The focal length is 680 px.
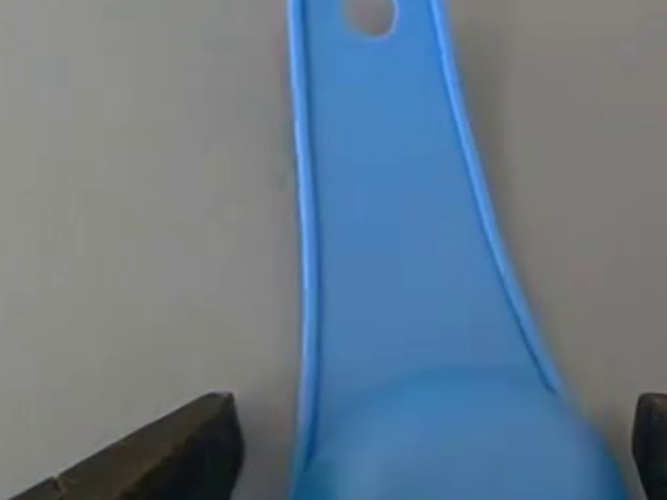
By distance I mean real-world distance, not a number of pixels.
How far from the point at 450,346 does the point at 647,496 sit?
39mm

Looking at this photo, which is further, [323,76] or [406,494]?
[323,76]

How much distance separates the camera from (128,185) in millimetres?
110

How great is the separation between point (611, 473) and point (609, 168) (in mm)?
52

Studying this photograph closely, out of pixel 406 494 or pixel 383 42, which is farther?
pixel 383 42

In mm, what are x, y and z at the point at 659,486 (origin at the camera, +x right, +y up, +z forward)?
(47, -34, 92)

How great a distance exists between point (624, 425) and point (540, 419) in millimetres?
17

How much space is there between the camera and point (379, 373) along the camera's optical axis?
0.335 ft

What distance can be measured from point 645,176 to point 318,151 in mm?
56

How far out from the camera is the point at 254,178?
0.11 m

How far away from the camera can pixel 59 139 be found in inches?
4.44

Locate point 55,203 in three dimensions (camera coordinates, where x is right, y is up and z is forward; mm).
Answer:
(-43, 7, 109)

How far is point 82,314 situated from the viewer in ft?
0.34

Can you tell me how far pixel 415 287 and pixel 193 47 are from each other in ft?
0.18

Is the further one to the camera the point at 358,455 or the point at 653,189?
the point at 653,189

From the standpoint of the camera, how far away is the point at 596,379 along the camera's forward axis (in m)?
0.10

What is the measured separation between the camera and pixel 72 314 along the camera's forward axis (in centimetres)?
10.3

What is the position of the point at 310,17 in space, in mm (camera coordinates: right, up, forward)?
(-4, 40, 120)

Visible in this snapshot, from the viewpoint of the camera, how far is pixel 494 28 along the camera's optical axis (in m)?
0.12

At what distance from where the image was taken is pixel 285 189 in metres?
0.11
